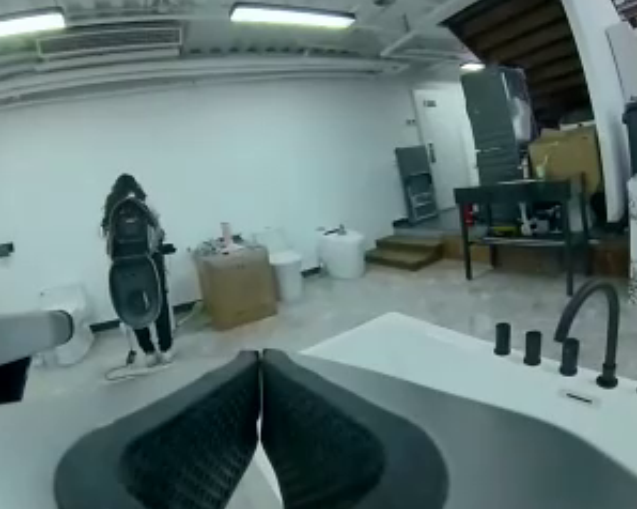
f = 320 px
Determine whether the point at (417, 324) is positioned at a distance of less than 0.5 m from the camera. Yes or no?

No

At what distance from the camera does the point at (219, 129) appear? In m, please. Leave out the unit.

3.31

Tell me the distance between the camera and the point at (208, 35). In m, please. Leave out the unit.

2.75

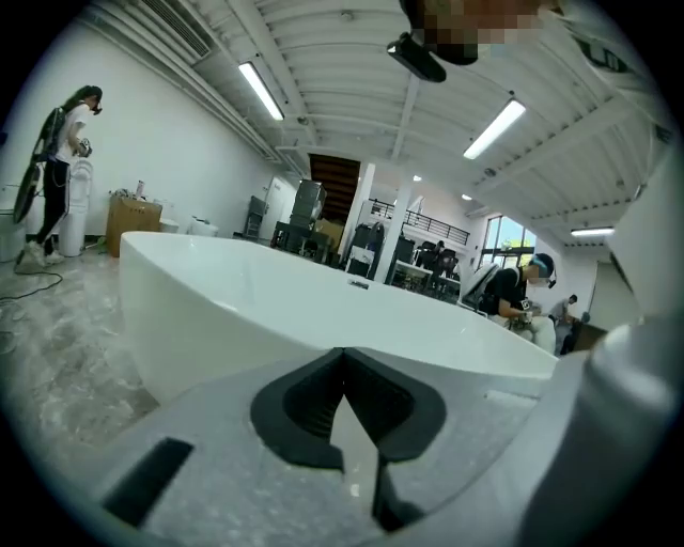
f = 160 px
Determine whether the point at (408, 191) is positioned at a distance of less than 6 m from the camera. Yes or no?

Yes

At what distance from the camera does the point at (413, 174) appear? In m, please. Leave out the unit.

2.86

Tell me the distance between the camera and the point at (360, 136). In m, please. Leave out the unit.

2.62

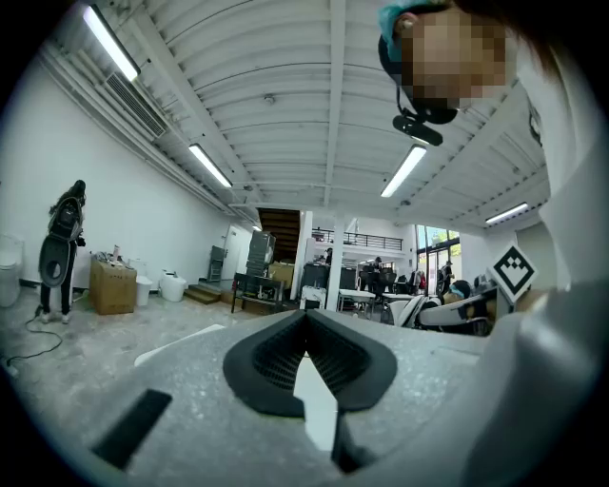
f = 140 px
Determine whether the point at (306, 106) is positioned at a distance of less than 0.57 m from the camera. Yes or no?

No

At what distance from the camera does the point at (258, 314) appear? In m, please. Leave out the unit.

2.91

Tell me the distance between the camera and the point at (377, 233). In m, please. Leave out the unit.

7.25

